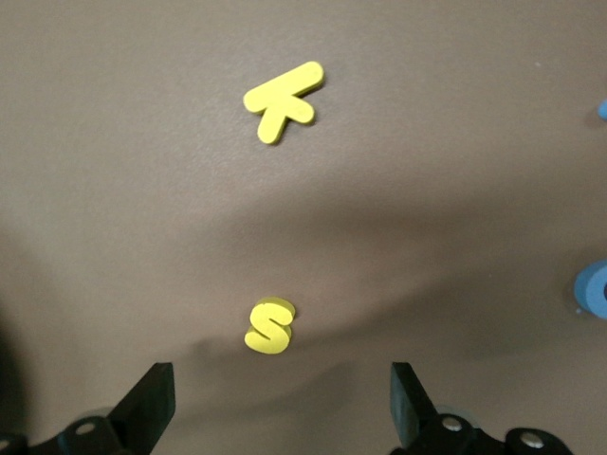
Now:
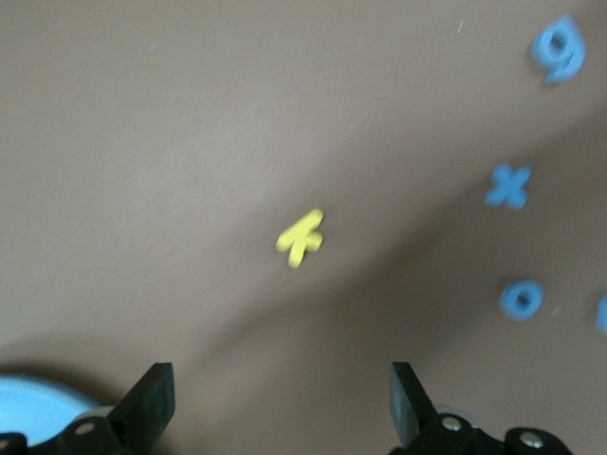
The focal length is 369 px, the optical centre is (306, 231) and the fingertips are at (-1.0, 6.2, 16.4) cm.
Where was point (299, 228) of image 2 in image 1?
[280, 87]
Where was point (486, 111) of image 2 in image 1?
out of view
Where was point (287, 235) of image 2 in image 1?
[261, 93]
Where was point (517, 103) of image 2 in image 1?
out of view
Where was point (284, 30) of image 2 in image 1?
out of view
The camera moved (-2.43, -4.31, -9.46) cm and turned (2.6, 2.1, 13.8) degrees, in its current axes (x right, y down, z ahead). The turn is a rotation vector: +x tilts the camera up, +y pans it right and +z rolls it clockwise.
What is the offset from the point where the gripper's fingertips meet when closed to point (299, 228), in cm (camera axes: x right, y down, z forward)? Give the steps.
Match in image 1: (280, 87)
Lens distortion: small
Corrected for the turn = (280, 87) rotated by (-2.6, -2.1, -13.8) degrees = (236, 117)
Disparity in y = 117 - 228 = -111 px
Pixels from centre = 117 - 231 = -114 px
Depth = (focal length * move down - pixels from centre * move ahead) / disparity = (369 * (-4.31) - (-114) * (-9.46)) / (-111) = (-1590.39 - 1078.44) / (-111) = -2668.83 / (-111) = 24.0 cm
Right of the camera = (x - centre x) * depth / focal length = (299 - 306) * 24.0 / 369 = -0.5 cm
Down from the camera = (y - centre y) * depth / focal length = (228 - 231) * 24.0 / 369 = -0.2 cm
From the fingertips = (right, down, depth) - fingertips = (-0.5, -0.2, 24.0) - (-1.0, 6.2, 16.4) = (0.5, -6.4, 7.6) cm
Between the fingers? no
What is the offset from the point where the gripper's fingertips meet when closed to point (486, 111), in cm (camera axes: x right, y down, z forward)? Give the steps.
Match in image 1: out of view, so can't triangulate
Depth ~ 24.0 cm
Right of the camera = (x - centre x) * depth / focal length = (486 - 306) * 24.0 / 369 = 11.7 cm
Down from the camera = (y - centre y) * depth / focal length = (111 - 231) * 24.0 / 369 = -7.8 cm
From the fingertips = (right, down, depth) - fingertips = (11.7, -7.8, 24.0) - (-1.0, 6.2, 16.4) = (12.7, -14.0, 7.6) cm
Between the fingers? no
